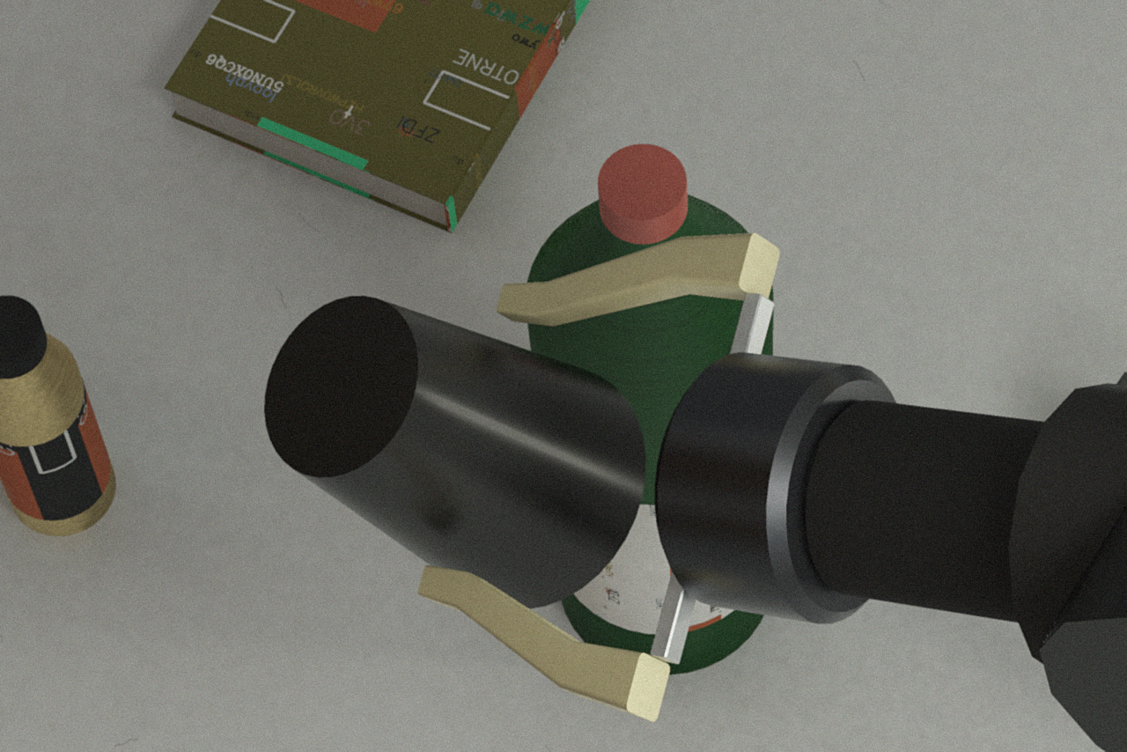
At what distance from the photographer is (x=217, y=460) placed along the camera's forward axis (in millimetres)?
1550

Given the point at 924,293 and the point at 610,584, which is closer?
the point at 610,584

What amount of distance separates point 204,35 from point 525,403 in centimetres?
53.2

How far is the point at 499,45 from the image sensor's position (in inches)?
63.48

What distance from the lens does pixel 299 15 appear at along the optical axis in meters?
1.625

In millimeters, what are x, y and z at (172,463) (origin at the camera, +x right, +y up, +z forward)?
(-164, -37, 1550)

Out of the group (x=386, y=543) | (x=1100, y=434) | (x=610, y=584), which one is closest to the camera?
(x=1100, y=434)

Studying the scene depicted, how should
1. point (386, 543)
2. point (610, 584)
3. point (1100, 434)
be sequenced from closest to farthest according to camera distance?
point (1100, 434) < point (610, 584) < point (386, 543)

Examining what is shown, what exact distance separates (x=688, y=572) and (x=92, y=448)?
489mm

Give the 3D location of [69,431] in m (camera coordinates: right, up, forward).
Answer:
(-0.196, -0.022, 1.470)

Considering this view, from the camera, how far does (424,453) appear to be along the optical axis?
1.106 metres

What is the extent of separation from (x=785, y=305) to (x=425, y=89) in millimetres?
184

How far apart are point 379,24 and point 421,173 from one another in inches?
3.14

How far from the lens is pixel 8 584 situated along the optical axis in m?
1.527

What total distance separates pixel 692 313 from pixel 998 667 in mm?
288

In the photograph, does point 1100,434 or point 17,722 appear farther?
point 17,722

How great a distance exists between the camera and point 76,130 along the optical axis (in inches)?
64.22

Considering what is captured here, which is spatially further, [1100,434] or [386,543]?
[386,543]

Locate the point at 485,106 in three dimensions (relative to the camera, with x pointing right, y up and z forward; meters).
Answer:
(-0.034, 0.117, 1.598)

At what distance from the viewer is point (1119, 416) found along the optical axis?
989 mm

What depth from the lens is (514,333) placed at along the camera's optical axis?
1572 mm

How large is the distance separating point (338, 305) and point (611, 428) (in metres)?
0.102

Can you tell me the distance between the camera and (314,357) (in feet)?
3.682
